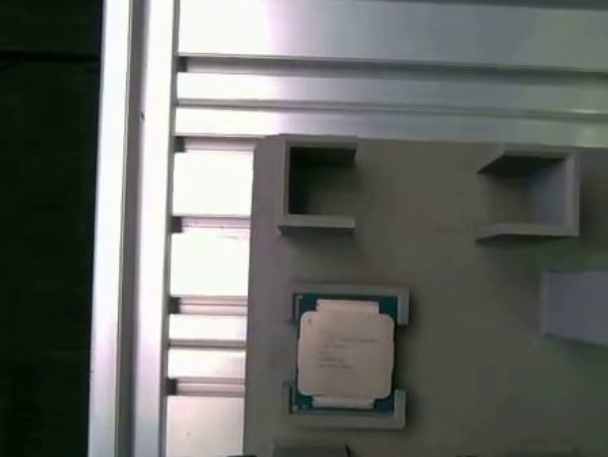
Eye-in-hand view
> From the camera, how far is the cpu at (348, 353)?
24.0 cm or so.
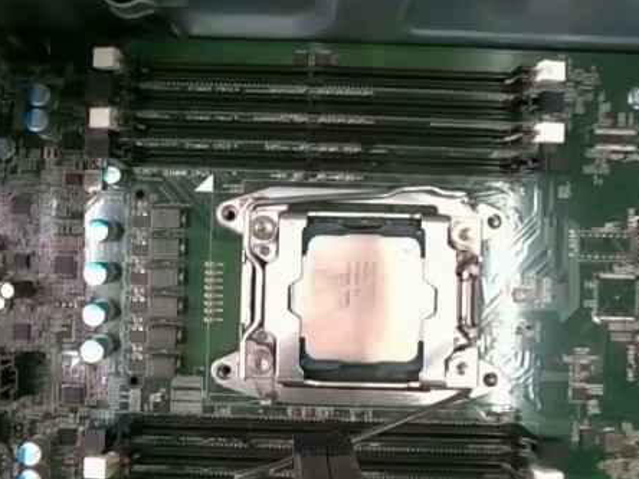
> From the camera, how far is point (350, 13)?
18.6 cm or so.
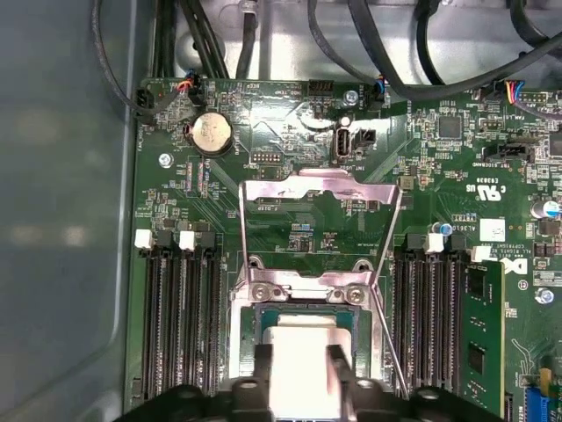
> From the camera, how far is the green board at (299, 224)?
17.7 cm or so.
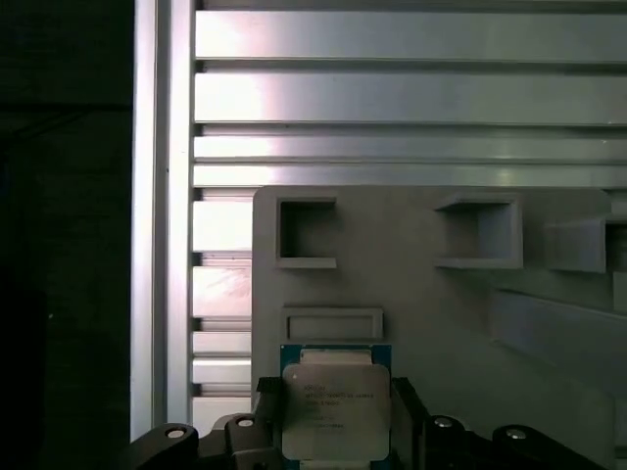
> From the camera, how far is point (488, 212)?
22.0 cm or so.
